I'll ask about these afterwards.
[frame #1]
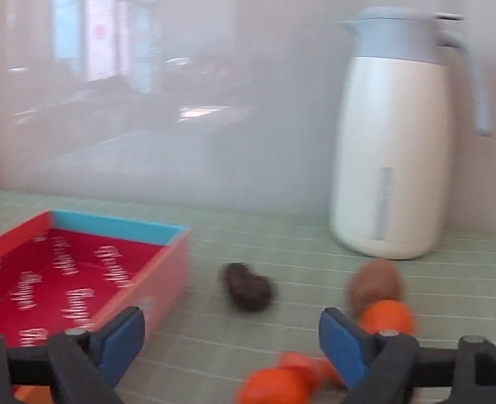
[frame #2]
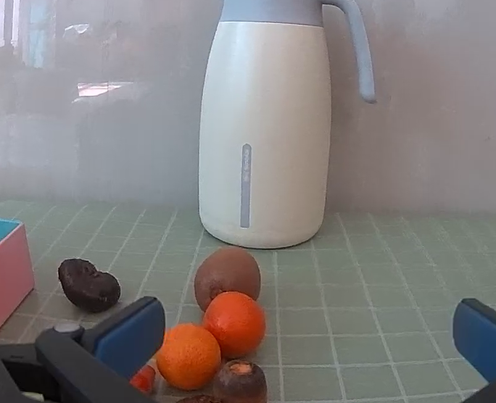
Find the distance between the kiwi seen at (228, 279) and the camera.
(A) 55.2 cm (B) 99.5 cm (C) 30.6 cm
(C)
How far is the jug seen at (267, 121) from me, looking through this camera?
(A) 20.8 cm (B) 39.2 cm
(B)
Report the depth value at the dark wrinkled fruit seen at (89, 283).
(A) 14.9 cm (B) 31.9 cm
(B)
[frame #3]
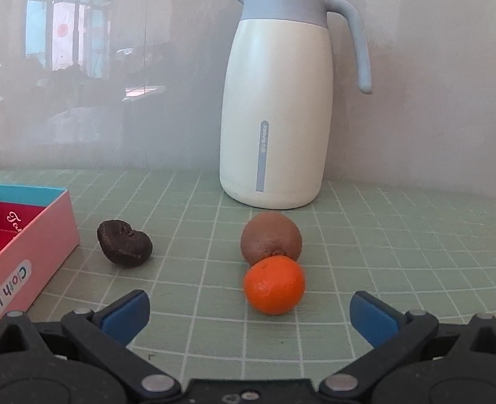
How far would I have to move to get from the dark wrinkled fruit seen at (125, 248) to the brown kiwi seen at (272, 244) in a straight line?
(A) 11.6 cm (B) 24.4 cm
(A)
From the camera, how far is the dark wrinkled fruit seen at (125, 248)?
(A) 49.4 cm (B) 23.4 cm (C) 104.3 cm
(B)
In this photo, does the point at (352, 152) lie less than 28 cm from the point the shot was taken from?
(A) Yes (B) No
(B)
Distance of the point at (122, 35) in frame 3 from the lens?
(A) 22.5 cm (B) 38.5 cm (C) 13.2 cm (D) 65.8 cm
(B)
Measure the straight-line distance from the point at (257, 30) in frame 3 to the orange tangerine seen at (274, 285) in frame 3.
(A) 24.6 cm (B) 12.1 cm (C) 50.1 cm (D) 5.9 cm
(A)
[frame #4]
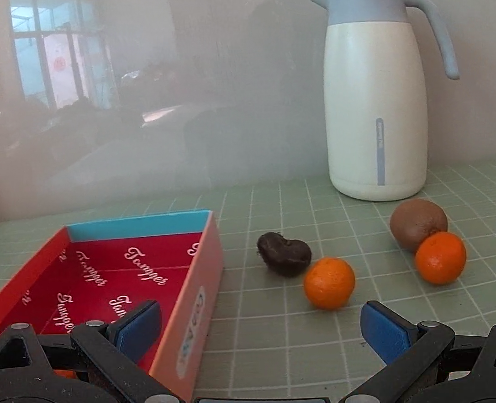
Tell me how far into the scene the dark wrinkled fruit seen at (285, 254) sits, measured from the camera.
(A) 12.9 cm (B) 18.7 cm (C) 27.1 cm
(C)
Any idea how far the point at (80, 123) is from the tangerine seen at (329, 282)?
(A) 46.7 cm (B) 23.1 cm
(A)
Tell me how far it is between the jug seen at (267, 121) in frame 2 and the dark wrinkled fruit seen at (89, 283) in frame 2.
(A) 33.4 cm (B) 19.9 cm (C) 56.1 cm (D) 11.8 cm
(B)
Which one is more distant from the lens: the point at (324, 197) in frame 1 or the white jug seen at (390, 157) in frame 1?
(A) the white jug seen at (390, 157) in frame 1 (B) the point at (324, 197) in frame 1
(B)
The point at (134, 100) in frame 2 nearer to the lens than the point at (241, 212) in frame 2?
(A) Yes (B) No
(B)
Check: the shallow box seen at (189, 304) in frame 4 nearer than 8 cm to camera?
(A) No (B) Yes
(A)
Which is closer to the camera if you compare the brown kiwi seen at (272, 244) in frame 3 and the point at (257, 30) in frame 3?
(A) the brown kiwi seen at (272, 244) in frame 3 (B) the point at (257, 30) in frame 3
(A)
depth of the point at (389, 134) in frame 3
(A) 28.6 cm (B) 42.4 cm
(B)
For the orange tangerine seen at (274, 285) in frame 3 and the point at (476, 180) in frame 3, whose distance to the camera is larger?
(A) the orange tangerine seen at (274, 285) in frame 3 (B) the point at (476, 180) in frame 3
(B)
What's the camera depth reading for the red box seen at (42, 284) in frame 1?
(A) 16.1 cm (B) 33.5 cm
(B)
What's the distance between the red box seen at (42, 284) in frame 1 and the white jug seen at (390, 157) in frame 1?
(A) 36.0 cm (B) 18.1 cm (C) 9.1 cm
(A)
